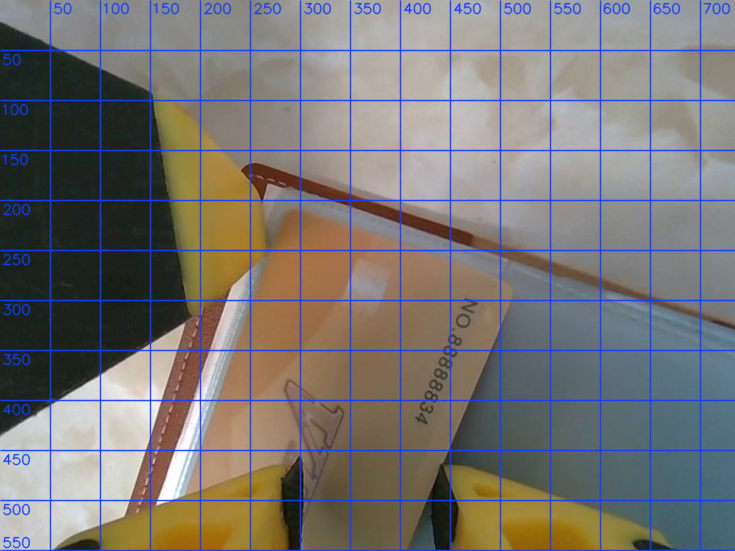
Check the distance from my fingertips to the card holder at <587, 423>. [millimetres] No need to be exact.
roughly 43 mm
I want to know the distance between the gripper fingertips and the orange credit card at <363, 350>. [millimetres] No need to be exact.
roughly 27 mm
